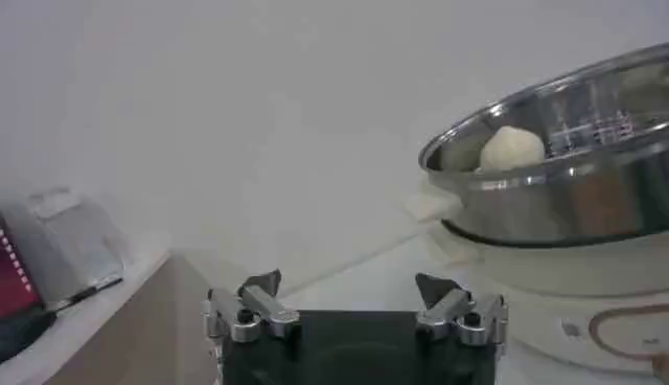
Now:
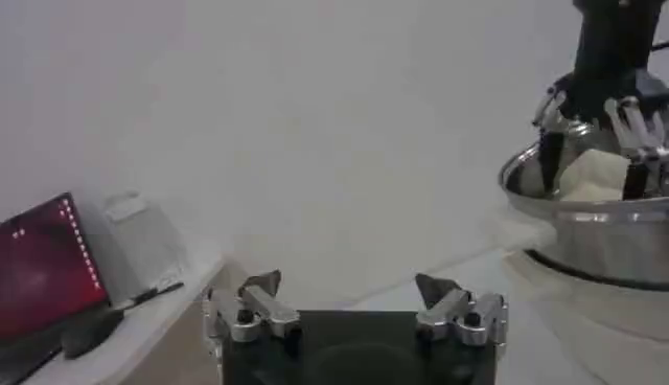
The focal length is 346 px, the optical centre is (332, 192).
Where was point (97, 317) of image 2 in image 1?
[29, 319]
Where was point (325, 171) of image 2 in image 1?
[267, 158]
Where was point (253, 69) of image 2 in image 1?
[186, 55]
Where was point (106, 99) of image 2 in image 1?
[25, 88]
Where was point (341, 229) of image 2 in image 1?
[286, 216]
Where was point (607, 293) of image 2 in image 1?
[505, 256]
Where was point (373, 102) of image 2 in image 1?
[311, 87]
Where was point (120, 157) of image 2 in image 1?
[47, 150]
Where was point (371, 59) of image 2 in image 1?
[306, 44]
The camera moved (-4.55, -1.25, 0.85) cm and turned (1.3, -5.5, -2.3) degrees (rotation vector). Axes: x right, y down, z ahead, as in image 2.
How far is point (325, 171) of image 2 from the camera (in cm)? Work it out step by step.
Match in image 1: (267, 158)
Lens distortion: small
Without the rotation = (267, 158) rotated by (-1.3, 5.5, 2.3) degrees = (302, 164)
Disparity in x = 302 - 325 = -23 px
Pixels from centre = 302 - 332 = -30 px
Depth = (focal length * move right - pixels from centre * move ahead) / disparity = (346 * (-4.55) - (-30) * 0.85) / (-23) = (-1574.3 - (-25.5)) / (-23) = -1548.8 / (-23) = 67.3 cm
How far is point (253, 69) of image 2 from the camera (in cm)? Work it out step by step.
Match in image 1: (186, 55)
Lens distortion: small
Without the rotation = (186, 55) rotated by (-1.3, 5.5, 2.3) degrees = (230, 64)
Disparity in x = 230 - 253 = -23 px
Pixels from centre = 230 - 332 = -102 px
Depth = (focal length * move right - pixels from centre * move ahead) / disparity = (346 * (-4.55) - (-102) * 0.85) / (-23) = (-1574.3 - (-86.7)) / (-23) = -1487.6 / (-23) = 64.7 cm
